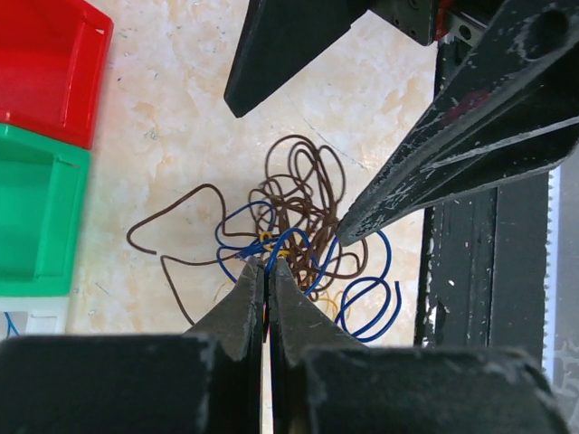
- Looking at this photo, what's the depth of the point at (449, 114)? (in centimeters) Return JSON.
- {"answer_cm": 10.1}
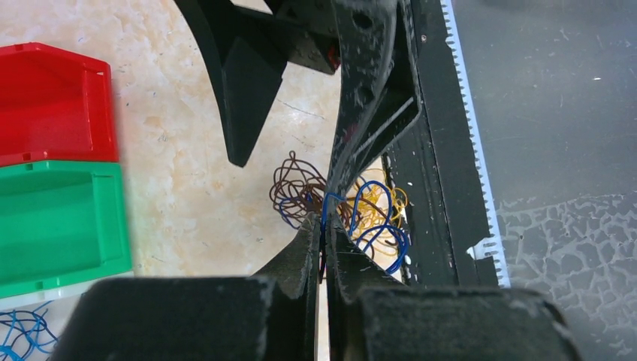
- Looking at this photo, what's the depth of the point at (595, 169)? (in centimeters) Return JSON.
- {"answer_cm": 43.4}
